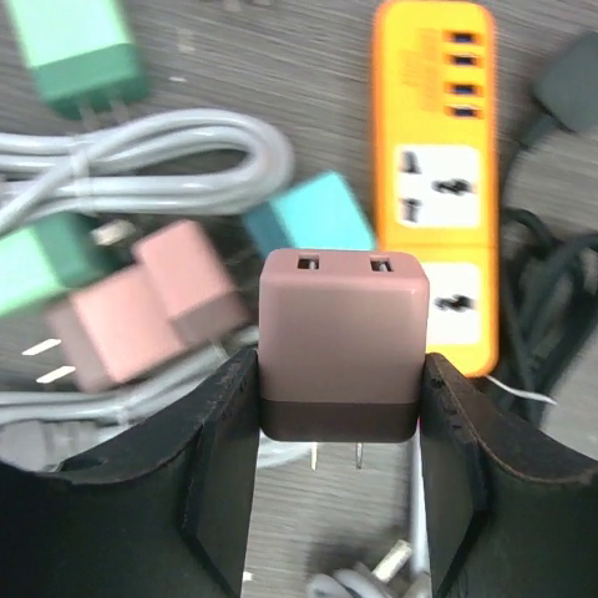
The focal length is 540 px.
Looking at the brown USB plug near (343,298) and the yellow adapter, what sits nearer the lens is the brown USB plug.
The real-world width of the brown USB plug near (343,298) is close to 39 mm.
